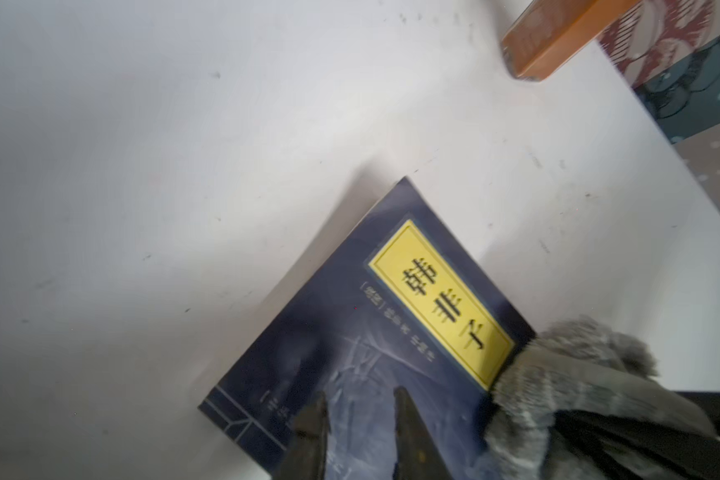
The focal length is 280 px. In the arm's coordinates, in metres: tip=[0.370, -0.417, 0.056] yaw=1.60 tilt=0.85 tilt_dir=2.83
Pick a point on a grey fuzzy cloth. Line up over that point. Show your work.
Grey fuzzy cloth: pixel (564, 387)
Spot straight below the gripper: (333, 388)
Offset right in the image ≈ 0.095 m
Offset up in the image ≈ 0.000 m
Image right, in the arm's axes = (cos(yaw), sin(yaw)) = (cos(1.60), sin(1.60)) = (-0.029, 1.000)
Image up, in the arm's axes = (-sin(yaw), cos(yaw)) = (-1.000, -0.029)
Move = offset right × image right + offset up × image up = 0.095 × (-0.029, 1.000) + 0.000 × (-1.000, -0.029) = (-0.003, 0.095) m
New position = tip + move = (0.370, -0.417) + (-0.003, 0.095) = (0.367, -0.322) m
Distance to move = √((-0.003)² + 0.095²) = 0.095 m
Lined up to begin with (within 0.02 m)? 0.095 ≥ 0.02, so no
